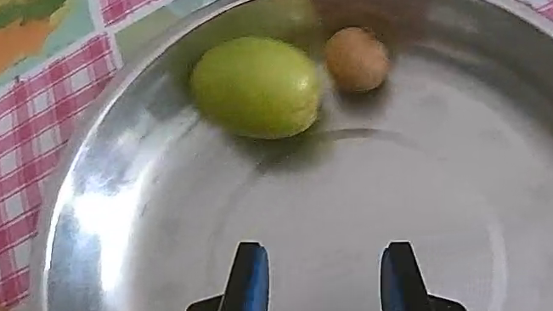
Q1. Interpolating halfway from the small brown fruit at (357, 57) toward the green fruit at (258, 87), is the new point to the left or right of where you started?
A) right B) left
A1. B

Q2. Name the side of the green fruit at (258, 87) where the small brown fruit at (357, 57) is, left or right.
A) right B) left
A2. A

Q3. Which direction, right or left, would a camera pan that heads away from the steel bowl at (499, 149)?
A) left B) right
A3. A

